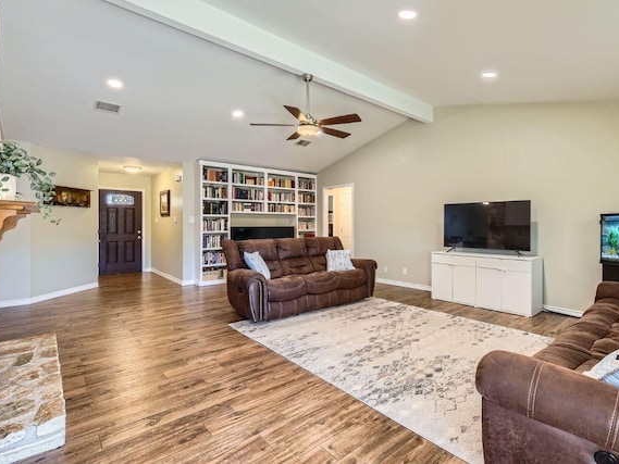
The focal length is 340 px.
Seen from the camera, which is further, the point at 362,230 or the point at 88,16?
the point at 362,230

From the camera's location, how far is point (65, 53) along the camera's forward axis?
3240 mm

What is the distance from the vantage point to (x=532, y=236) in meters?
4.76

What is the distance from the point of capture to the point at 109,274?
7.61 m

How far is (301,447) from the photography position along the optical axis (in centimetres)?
182

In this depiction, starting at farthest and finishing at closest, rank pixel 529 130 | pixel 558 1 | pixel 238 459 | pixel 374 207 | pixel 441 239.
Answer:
pixel 374 207
pixel 441 239
pixel 529 130
pixel 558 1
pixel 238 459

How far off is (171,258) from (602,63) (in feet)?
23.3

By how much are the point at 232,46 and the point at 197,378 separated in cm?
297

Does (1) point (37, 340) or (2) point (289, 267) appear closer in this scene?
(1) point (37, 340)

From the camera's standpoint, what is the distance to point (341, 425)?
201cm

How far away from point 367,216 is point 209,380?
5001 mm

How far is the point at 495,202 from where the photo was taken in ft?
16.0

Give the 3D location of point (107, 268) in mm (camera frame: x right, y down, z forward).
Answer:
(-4681, 854, 7618)

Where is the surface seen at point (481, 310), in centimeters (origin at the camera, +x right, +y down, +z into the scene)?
(236, 108, 469)

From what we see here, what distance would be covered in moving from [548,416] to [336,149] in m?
6.08

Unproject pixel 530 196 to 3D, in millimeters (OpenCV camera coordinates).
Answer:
(3062, -499, 4754)

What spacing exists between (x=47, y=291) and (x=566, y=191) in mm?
7590

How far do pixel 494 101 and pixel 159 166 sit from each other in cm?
619

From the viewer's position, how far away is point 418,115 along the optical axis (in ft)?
17.6

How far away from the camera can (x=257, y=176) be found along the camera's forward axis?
716 centimetres

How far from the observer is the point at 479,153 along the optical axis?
17.2 ft

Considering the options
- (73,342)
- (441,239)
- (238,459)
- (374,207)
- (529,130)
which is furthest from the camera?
(374,207)
